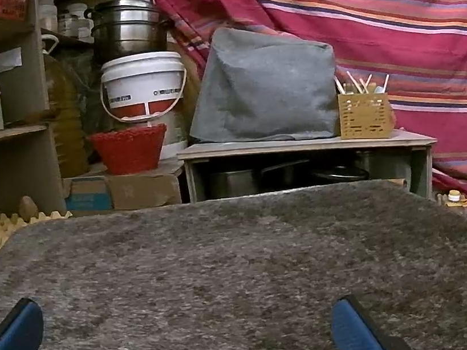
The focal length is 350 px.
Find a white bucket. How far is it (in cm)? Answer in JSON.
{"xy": [145, 85], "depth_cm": 113.6}
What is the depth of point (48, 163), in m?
0.951
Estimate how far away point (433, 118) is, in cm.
114.7
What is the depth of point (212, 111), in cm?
116.7
